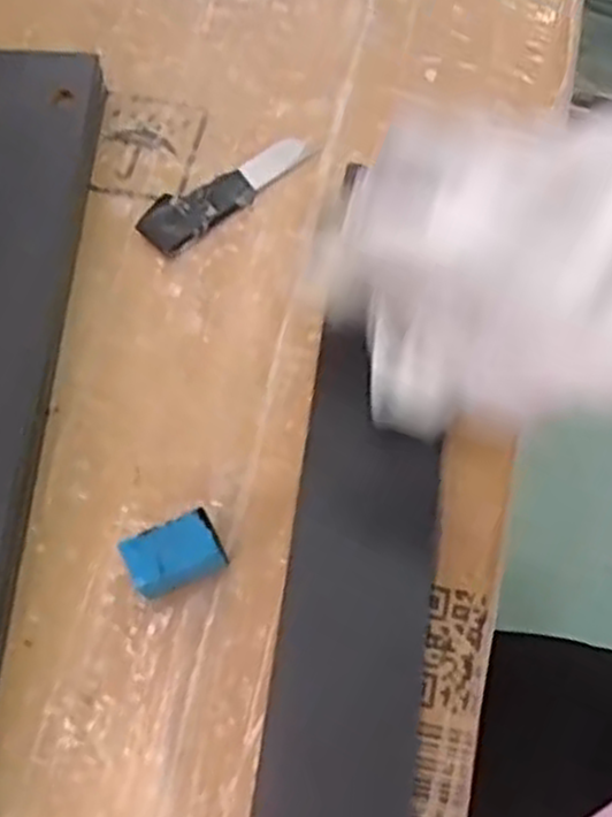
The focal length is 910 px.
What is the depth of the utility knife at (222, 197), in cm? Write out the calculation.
Edges: (146, 241), (295, 139)
Physical size parallel to the image plane ≈ 9.4 cm
Size in pixels = √((295 - 146)² + (241 - 139)²) = 181 px
Distance from the camera = focal length × physical size / size in pixels = 910 × 9.4 / 181 = 47.3 cm
